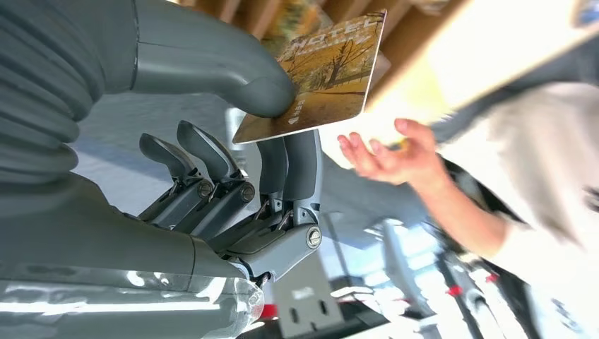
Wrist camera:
Input: Compute the depth of the spot at pixel (82, 169) in camera coordinates. In feet, please.
Output: 4.7
Input: I want to know how far the spot at pixel (172, 120) is from the camera. In feet, please.
Output: 4.4
Input: What's the straight distance from the spot at pixel (82, 169) over to the spot at pixel (172, 120)? In feet, please.
Output: 1.8
